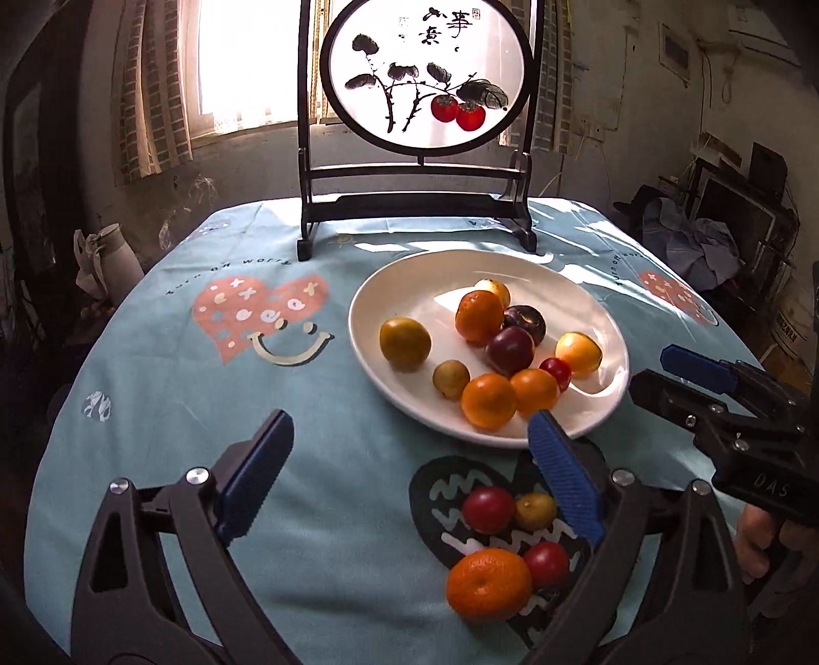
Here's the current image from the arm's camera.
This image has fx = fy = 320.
Tell me how wide the yellow-green fruit is. (Unit: cm) Just the number. Answer: 3.8
Seen from the camera, which is farther off, the large tangerine or the dark plum? Answer: dark plum
Roughly how far is the large tangerine at column 488, row 583 from the yellow-green fruit at column 404, row 341 in the actual scene (cm)? Just the number. Answer: 17.4
Quick one: depth of the yellow-green fruit (cm)? Just the number. Answer: 23.5
Using depth, how far is the desk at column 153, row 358 from the dark plum at column 510, row 351 (cm)? Just the number. Answer: 32.8
